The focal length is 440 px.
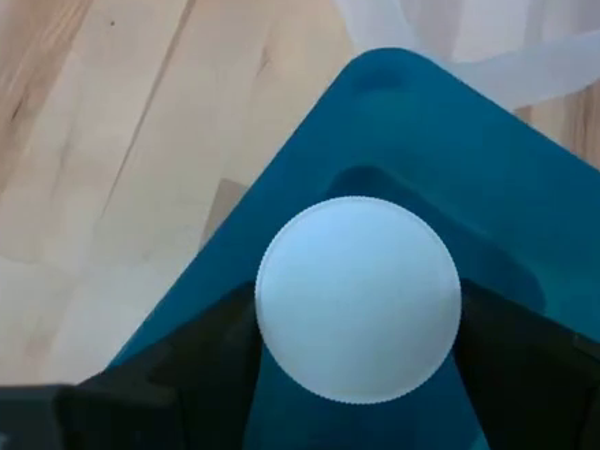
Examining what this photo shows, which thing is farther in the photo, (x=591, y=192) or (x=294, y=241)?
(x=591, y=192)

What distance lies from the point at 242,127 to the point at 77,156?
7.4 centimetres

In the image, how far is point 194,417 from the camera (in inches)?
2.52

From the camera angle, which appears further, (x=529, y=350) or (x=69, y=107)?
(x=69, y=107)

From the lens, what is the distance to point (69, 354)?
177 millimetres

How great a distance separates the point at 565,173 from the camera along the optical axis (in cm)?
13.8

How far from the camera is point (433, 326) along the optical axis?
0.303 ft

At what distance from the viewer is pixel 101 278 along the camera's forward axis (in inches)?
7.28

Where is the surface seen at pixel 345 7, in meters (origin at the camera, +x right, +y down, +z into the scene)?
(0.023, -0.110, 0.222)

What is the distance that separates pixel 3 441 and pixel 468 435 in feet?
0.579

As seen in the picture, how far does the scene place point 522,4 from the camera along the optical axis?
22.7cm

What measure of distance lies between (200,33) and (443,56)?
0.394ft

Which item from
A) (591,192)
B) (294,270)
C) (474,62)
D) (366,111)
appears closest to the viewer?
(294,270)

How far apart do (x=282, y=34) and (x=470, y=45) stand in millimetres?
95

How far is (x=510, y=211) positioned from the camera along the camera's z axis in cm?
17.4

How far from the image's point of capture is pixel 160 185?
196 millimetres

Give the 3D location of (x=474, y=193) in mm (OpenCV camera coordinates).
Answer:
(71, -13, 178)

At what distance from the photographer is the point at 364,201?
9.9cm

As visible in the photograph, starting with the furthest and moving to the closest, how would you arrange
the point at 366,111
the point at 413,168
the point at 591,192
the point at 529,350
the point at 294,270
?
the point at 413,168, the point at 366,111, the point at 591,192, the point at 294,270, the point at 529,350

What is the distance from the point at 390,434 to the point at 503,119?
0.124 m

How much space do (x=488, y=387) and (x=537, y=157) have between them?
0.088 m

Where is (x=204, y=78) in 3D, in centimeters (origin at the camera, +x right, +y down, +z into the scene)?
(-4.5, -6.9, 20.9)

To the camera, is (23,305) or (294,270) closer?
(294,270)
